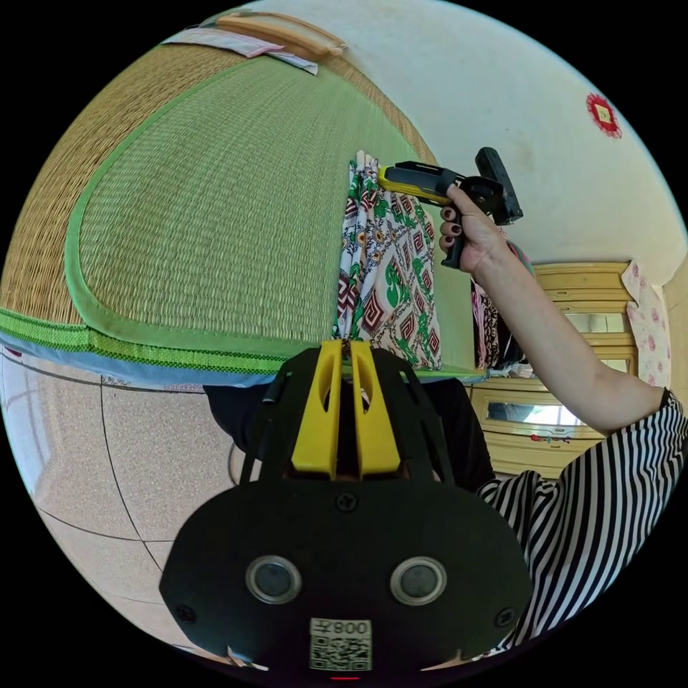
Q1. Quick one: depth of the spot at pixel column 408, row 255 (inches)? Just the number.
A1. 31.1

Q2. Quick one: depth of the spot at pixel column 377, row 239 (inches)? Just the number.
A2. 23.5

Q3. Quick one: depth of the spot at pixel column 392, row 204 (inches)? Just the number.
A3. 27.1

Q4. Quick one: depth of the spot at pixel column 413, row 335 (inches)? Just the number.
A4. 31.3

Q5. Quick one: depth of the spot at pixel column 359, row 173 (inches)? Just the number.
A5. 21.8

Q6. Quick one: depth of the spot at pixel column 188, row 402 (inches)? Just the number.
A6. 47.0

